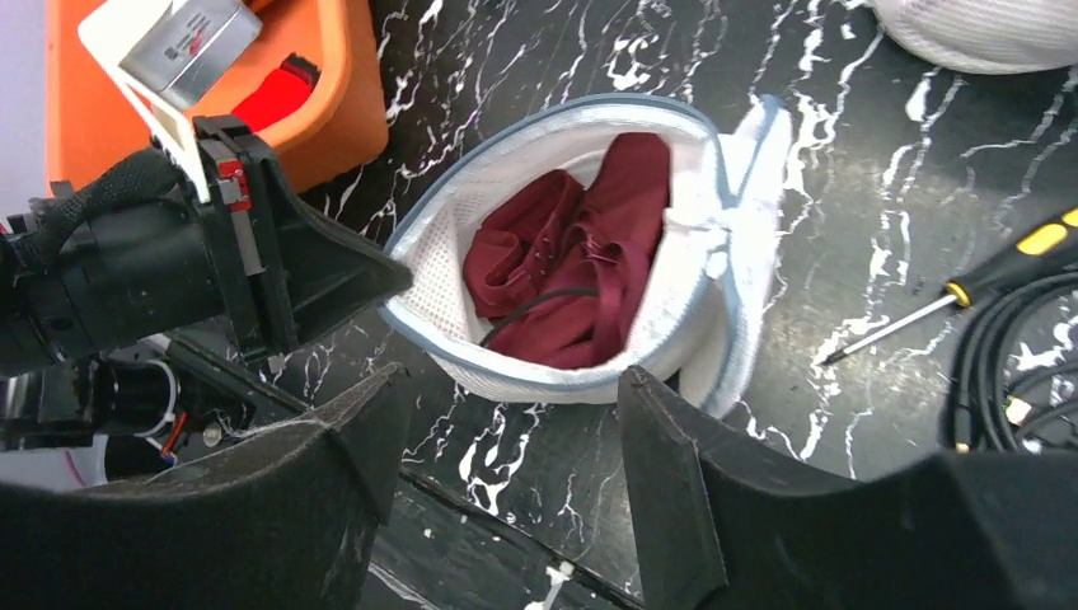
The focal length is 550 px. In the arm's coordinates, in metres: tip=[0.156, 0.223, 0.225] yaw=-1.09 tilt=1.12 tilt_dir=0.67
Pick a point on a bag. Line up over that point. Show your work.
Bag: pixel (694, 333)
Going straight down, the gripper lands at: (648, 404)
Error right in the image ≈ 0.039 m
Error up in the image ≈ 0.027 m
Image right, in the arm's axes = (cos(yaw), sin(yaw)) = (cos(-1.09), sin(-1.09)) = (0.462, -0.887)
Image up, in the arm's axes = (-sin(yaw), cos(yaw)) = (0.887, 0.462)
Move = error right · image right + error up · image up = 0.039 · (0.462, -0.887) + 0.027 · (0.887, 0.462) = (0.042, -0.022) m
New position = tip + move = (0.156, 0.223) + (0.042, -0.022) = (0.198, 0.201) m
Distance to move = √(0.042² + (-0.022)²) = 0.047 m
Lined up before the move (within 0.02 m)? 0.047 ≥ 0.02, so no
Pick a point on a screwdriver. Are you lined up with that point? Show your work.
Screwdriver: pixel (1043, 253)
Going straight down, the gripper lands at: (648, 404)
Error right in the image ≈ 0.206 m
Error up in the image ≈ 0.068 m
Image right, in the arm's axes = (cos(yaw), sin(yaw)) = (cos(-1.09), sin(-1.09)) = (0.462, -0.887)
Image up, in the arm's axes = (-sin(yaw), cos(yaw)) = (0.887, 0.462)
Move = error right · image right + error up · image up = 0.206 · (0.462, -0.887) + 0.068 · (0.887, 0.462) = (0.155, -0.151) m
New position = tip + move = (0.156, 0.223) + (0.155, -0.151) = (0.311, 0.072) m
Distance to move = √(0.155² + (-0.151)²) = 0.216 m
Lined up (within 0.02 m)? 0.216 ≥ 0.02, so no
